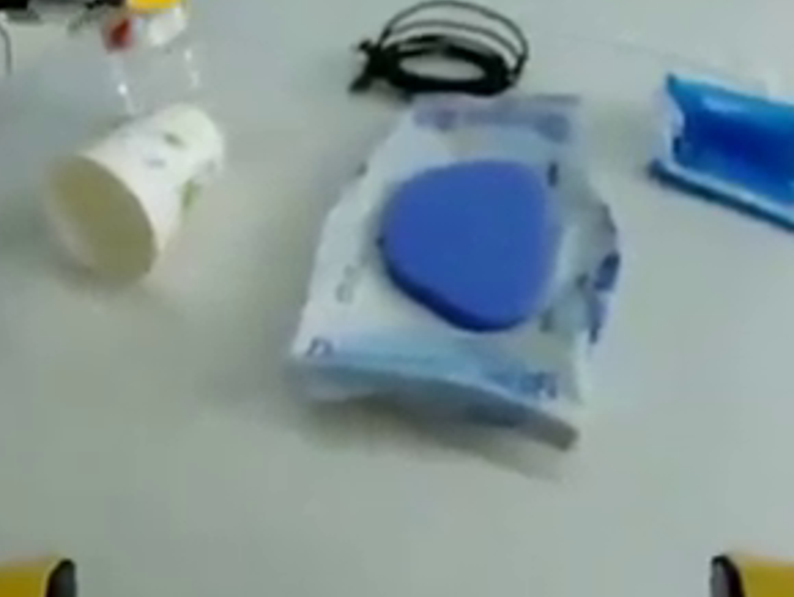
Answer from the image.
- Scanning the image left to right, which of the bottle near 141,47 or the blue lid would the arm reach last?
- The blue lid.
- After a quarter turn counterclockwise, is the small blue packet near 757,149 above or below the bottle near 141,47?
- Above.
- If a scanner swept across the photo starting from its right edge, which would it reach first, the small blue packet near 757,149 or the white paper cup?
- The small blue packet.
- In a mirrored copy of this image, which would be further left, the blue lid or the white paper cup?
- The blue lid.
